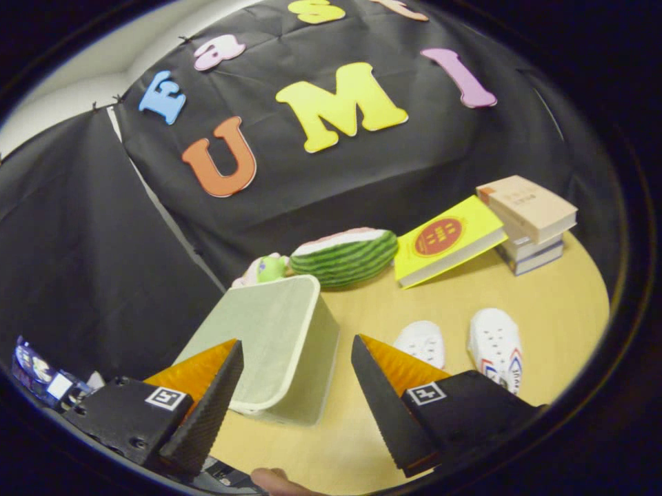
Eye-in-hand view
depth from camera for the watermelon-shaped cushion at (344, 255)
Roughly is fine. ~52 cm.
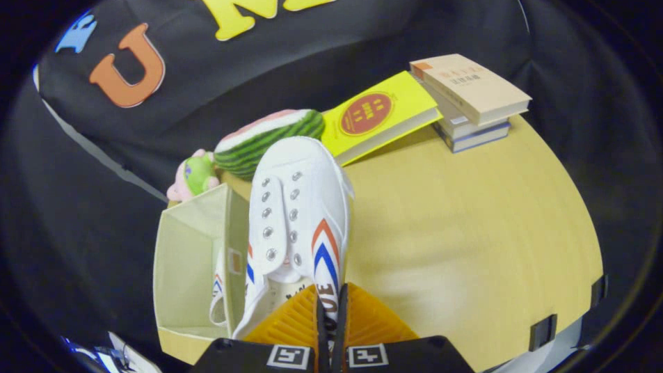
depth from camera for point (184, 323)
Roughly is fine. ~18 cm.
